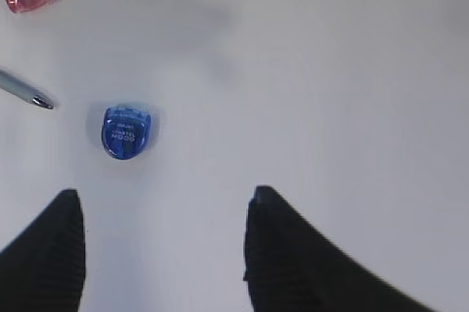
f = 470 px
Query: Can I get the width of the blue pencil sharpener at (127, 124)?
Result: ~36 mm
